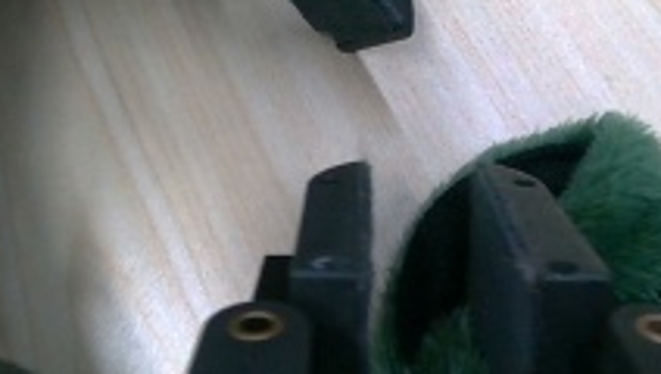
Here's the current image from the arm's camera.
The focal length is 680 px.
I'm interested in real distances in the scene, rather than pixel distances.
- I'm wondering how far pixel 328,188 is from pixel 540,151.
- around 0.033 m
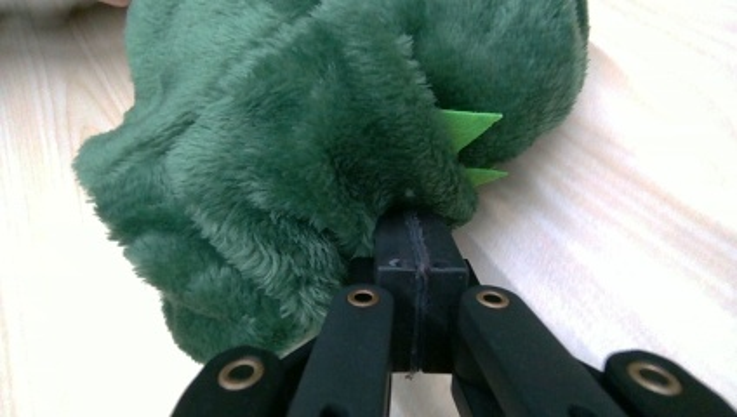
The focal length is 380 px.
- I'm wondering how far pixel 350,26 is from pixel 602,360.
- around 0.108 m
